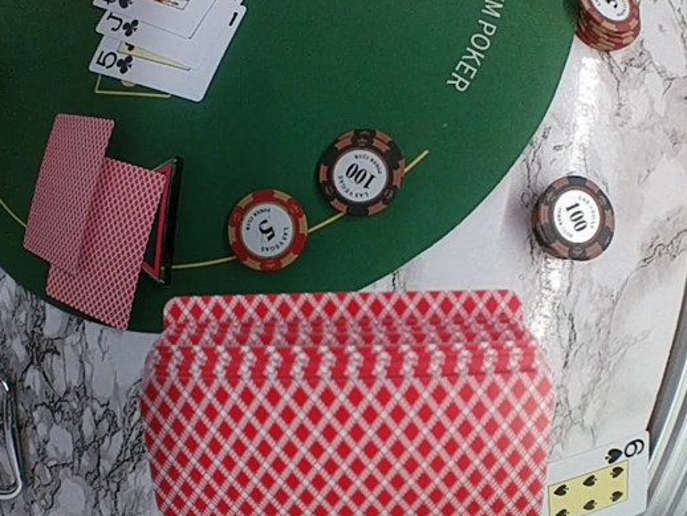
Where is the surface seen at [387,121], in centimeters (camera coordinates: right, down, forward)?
(2.3, -7.0, 22.1)

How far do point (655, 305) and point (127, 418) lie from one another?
32.0 centimetres

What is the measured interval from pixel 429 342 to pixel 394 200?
166mm

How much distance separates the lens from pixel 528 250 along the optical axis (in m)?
0.219

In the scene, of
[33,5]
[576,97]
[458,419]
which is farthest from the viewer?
[33,5]

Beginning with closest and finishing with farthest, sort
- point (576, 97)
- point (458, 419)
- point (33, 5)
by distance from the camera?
point (458, 419) < point (576, 97) < point (33, 5)

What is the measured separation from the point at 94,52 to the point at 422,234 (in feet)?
0.751

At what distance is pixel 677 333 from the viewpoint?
21.3 centimetres

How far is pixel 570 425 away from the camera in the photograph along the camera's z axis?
0.719 feet

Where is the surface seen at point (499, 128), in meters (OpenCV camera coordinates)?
(0.081, -0.068, 0.217)

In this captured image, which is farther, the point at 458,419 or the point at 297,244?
the point at 297,244

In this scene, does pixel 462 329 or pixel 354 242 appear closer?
pixel 462 329

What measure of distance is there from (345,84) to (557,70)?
11.8 centimetres

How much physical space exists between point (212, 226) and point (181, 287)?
0.038 meters

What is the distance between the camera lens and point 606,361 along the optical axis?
217mm

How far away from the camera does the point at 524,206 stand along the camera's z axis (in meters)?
0.219

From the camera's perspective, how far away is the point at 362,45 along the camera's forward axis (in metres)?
0.222

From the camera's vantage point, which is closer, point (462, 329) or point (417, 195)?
point (462, 329)

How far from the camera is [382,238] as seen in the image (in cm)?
22.3

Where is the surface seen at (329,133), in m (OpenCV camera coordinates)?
(-0.007, -0.064, 0.224)

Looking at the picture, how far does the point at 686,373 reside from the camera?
21.3 centimetres

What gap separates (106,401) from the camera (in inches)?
9.38

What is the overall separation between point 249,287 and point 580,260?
167 mm
